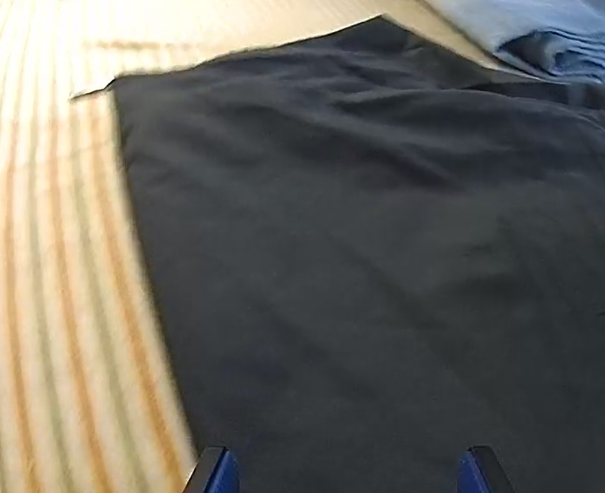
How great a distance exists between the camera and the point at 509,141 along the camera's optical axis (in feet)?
0.73

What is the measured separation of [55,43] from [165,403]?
9.27 inches

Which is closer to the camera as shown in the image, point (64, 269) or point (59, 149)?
point (64, 269)

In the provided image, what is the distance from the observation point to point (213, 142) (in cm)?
19.5

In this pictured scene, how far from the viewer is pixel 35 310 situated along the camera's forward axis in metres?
0.14

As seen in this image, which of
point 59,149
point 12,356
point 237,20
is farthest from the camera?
point 237,20

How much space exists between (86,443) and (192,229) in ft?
0.25

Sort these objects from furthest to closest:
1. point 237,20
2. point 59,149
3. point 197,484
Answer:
point 237,20
point 59,149
point 197,484

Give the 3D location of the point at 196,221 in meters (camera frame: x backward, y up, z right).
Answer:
(-0.169, 0.008, -0.034)

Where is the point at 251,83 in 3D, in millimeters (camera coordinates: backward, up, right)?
(-223, 71, -23)

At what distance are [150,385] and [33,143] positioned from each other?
0.408 feet

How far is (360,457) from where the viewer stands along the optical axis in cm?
12.4

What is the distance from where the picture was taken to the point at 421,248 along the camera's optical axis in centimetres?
17.1

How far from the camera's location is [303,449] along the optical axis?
0.12m

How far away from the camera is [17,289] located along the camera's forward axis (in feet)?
0.47

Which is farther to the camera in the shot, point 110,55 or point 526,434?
point 110,55

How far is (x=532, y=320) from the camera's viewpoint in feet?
0.52

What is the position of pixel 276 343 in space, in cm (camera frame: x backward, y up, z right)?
(-14.2, -2.6, -0.7)

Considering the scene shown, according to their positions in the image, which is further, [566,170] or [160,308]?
[566,170]

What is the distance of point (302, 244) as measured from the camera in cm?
16.7

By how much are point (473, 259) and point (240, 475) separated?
10.1 centimetres

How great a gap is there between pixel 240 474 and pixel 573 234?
15.2cm

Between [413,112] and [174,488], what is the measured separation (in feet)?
0.58
